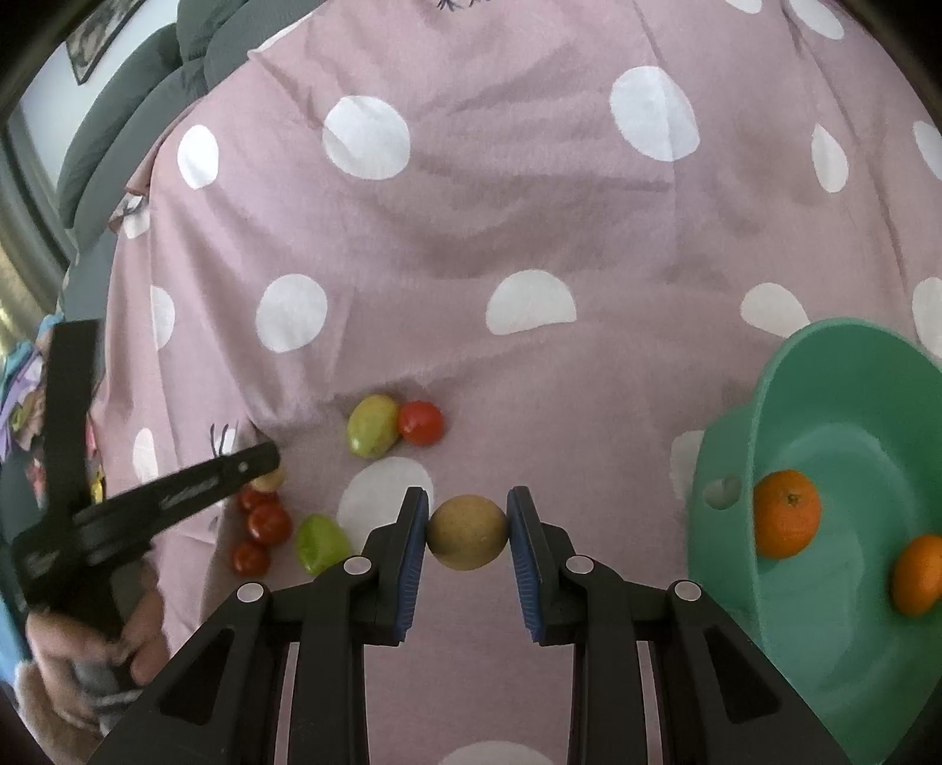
Ignore everything else; how wide is the red tomato at pixel column 420, row 418? 2.9 cm
Please give distance of the green fruit at pixel column 371, row 428 from the round brownish-yellow fruit at pixel column 465, row 532. 13.7 cm
Compare the depth of the red tomato at pixel column 420, row 418 and the round brownish-yellow fruit at pixel column 465, row 532. Which is farther? the red tomato
